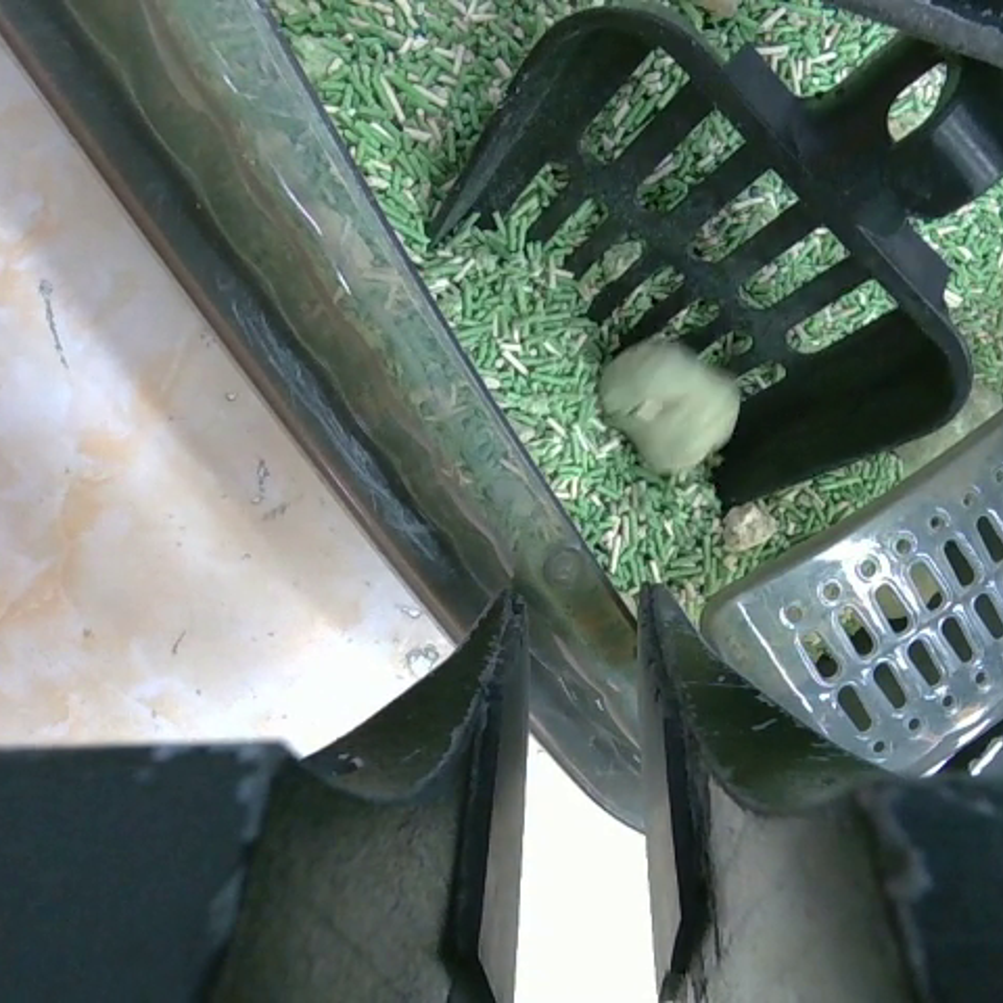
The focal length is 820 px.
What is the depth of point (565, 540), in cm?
13.9
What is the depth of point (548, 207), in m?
0.18
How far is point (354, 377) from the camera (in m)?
0.13
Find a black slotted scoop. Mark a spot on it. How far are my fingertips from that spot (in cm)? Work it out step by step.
Where the fingertips would meet: pixel (586, 608), depth: about 14.9 cm
Black slotted scoop: pixel (874, 391), depth: about 16.7 cm
Forward = object depth - fingertip depth = 16.7 - 14.9 = 1.8 cm
Right of the fingertips: about 5.9 cm
Down from the fingertips: about -4.2 cm
Distance = sqrt(forward^2 + right^2 + down^2) = sqrt(1.8^2 + 5.9^2 + (-4.2)^2) = 7.5 cm
